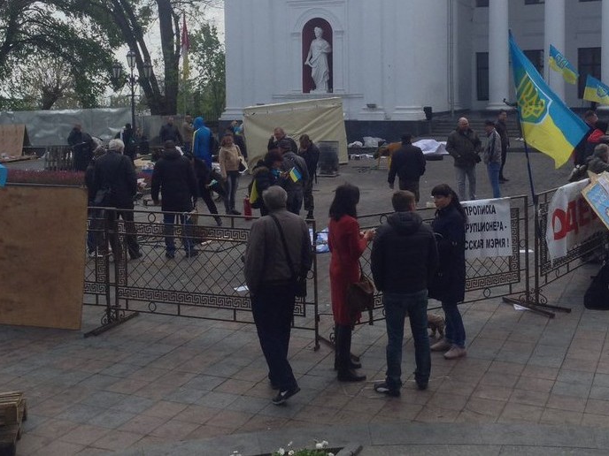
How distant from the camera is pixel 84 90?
44.1 m

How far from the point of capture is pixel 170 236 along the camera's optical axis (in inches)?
370

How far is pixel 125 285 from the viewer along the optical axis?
385 inches

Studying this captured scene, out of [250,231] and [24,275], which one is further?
[24,275]

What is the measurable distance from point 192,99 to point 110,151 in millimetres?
45835

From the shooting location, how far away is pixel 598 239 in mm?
11343

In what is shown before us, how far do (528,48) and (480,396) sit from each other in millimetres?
35862

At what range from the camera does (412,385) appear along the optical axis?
7761 millimetres

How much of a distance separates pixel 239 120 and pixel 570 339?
2969 centimetres

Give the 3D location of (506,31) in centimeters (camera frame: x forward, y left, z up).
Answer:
(3752, -793, 772)

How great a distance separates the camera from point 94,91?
148 feet

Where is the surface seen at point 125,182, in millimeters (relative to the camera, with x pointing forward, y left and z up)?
(13101, 2407, 613)

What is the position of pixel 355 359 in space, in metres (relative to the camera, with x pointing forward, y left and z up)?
(8.25, -0.44, -1.12)

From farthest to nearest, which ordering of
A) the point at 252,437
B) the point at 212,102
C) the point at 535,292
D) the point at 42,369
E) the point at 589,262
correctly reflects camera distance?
the point at 212,102 > the point at 589,262 > the point at 535,292 > the point at 42,369 > the point at 252,437

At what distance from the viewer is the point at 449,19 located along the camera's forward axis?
3834 cm

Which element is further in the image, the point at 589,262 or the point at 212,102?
the point at 212,102

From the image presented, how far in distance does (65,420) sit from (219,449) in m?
1.44

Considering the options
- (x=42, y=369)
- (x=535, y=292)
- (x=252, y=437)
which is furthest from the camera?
(x=535, y=292)

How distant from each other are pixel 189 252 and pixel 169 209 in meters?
4.29

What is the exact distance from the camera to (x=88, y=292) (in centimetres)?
1008

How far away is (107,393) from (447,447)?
293 cm

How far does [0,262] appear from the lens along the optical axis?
9822 millimetres

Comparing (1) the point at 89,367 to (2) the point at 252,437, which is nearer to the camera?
(2) the point at 252,437
